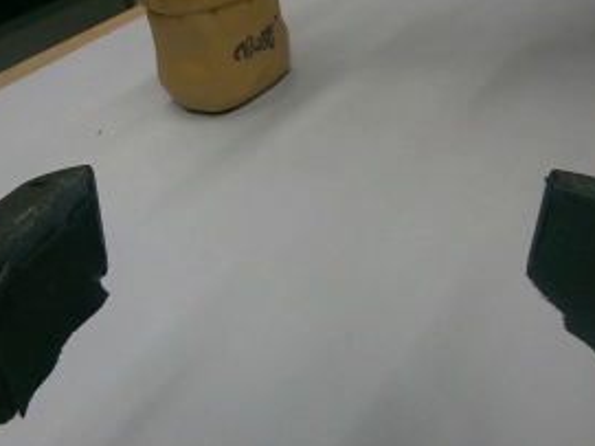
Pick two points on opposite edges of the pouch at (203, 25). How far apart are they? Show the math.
Actual size ~ 7.5 cm
Opposite edges: (152, 35), (280, 12)
Size in the image = sqrt((280 - 152)**2 + (35 - 12)**2) = 130 px
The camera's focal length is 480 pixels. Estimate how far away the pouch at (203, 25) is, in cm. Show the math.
Depth = focal length * actual size / size in the image = 480 * 7.5 / 130 = 27.7 cm
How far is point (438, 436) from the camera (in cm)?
13.3
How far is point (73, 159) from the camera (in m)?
0.278
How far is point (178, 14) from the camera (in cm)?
25.1
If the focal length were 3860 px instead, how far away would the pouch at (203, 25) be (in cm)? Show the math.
Depth = focal length * actual size / size in the image = 3860 * 7.5 / 130 = 222.7 cm
